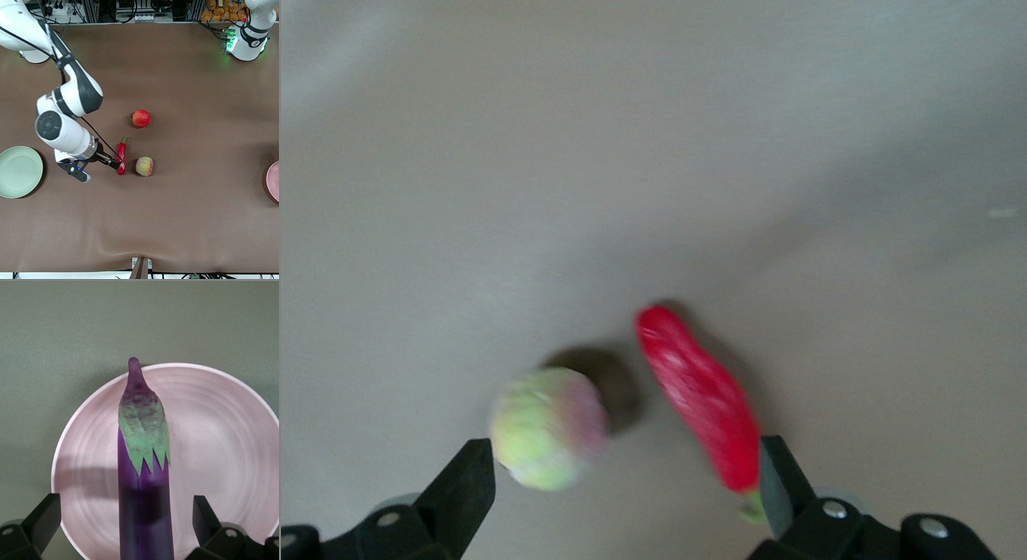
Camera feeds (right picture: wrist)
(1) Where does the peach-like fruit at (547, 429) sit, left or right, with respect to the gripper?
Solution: left
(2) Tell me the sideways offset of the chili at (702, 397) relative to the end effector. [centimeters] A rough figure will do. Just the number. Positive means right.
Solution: 4
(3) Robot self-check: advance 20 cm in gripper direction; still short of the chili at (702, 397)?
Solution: no
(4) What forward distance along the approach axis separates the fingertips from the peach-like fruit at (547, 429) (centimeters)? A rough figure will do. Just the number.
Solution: 11
